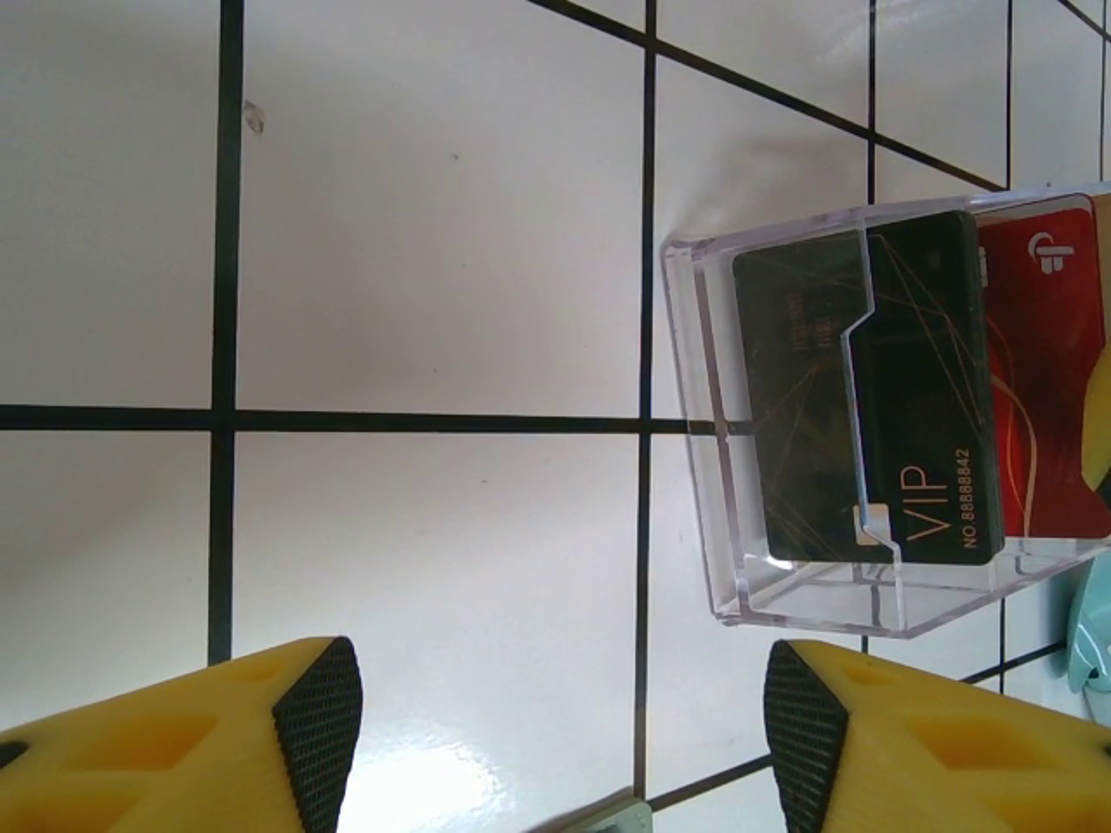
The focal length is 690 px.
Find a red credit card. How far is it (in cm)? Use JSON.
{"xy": [1044, 295], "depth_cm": 17.4}
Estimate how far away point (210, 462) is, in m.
0.12
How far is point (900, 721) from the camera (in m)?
0.07
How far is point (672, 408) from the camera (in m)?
0.18
